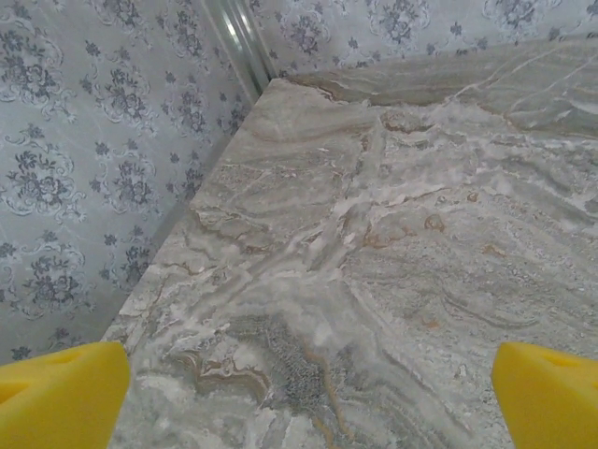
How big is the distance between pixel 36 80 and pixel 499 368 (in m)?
0.355

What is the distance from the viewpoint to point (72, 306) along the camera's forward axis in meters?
0.321

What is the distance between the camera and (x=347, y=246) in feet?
0.889

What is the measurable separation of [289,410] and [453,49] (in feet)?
1.257

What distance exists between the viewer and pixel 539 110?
292 millimetres

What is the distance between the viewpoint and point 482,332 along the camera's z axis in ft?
0.665

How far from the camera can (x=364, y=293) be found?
0.794ft

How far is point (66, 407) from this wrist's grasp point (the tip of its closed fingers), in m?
0.053

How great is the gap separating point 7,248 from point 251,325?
0.198 m

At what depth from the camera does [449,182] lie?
0.906 feet

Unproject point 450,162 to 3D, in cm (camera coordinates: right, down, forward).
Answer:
(11.6, -5.0, 28.9)

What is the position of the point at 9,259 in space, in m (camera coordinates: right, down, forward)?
(-0.225, 0.026, 0.278)

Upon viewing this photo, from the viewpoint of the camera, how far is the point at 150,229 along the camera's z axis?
0.389m

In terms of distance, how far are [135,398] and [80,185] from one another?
0.188 metres

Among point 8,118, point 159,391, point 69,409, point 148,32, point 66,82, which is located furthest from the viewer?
point 148,32

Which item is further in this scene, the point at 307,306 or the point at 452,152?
the point at 452,152

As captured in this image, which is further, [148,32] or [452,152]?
[148,32]

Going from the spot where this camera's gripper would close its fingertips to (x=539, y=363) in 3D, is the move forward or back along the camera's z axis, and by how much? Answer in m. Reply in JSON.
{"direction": "back", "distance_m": 0.017}

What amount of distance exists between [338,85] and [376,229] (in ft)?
0.715

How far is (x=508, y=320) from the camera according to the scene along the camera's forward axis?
0.202 m

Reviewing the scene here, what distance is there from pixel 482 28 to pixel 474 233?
246 millimetres

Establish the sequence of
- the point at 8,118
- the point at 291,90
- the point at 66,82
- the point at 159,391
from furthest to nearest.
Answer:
the point at 291,90 → the point at 66,82 → the point at 8,118 → the point at 159,391

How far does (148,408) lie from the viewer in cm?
24.1

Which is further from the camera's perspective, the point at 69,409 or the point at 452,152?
the point at 452,152

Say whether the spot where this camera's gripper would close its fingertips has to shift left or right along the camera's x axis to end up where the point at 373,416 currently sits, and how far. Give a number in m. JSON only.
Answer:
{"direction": "right", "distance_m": 0.036}

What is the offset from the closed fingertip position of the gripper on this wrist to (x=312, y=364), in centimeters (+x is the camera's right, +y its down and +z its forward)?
(0.4, 5.0, 13.1)

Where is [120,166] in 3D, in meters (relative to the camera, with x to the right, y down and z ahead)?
(-0.177, -0.057, 0.352)
